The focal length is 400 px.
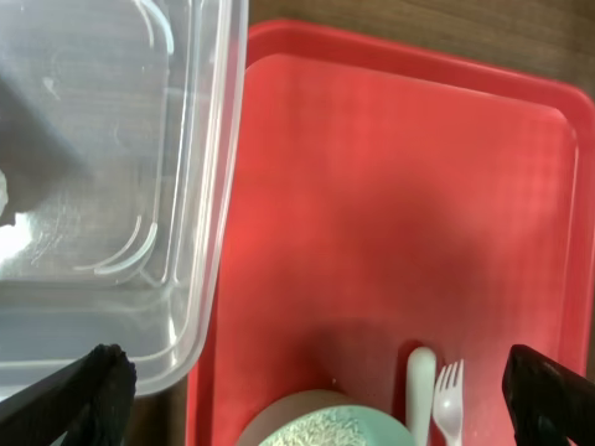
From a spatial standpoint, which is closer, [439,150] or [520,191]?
[439,150]

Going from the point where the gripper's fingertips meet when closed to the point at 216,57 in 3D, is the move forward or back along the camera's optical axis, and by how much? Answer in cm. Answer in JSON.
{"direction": "forward", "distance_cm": 3.6}

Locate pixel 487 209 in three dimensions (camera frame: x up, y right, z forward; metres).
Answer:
(0.009, 0.137, 0.281)

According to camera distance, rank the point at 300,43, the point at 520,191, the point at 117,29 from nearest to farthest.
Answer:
the point at 117,29 → the point at 300,43 → the point at 520,191

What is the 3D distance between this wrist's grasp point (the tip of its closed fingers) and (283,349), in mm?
155

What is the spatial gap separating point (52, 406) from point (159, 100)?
0.177m

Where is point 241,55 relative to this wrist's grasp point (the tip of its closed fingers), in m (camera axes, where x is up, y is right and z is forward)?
(0.086, -0.022, 0.031)

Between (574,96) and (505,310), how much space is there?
16.7 centimetres

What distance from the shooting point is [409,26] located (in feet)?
0.846

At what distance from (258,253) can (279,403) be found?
0.090 metres

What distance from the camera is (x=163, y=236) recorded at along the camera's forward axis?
220 millimetres

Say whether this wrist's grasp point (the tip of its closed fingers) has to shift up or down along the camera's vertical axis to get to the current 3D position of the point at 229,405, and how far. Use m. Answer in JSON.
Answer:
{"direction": "down", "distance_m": 0.073}

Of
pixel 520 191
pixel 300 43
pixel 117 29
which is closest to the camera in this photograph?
pixel 117 29

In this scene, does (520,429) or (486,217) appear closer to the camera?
(520,429)

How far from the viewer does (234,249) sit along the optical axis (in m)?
0.232

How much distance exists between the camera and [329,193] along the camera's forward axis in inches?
9.68

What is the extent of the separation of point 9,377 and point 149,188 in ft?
0.362

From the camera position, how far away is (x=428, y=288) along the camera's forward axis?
0.271 m

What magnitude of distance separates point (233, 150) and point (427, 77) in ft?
0.600

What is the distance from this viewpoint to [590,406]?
63 mm

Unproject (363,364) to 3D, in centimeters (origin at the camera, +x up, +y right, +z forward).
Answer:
(-9.3, 4.3, 26.0)

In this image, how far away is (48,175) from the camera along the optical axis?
204 millimetres

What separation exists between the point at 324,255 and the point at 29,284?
0.155 m

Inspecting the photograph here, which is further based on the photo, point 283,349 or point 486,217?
point 486,217

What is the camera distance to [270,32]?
0.219 m

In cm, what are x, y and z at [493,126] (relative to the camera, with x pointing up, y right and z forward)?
(6.9, 14.0, 27.9)

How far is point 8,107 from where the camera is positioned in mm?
197
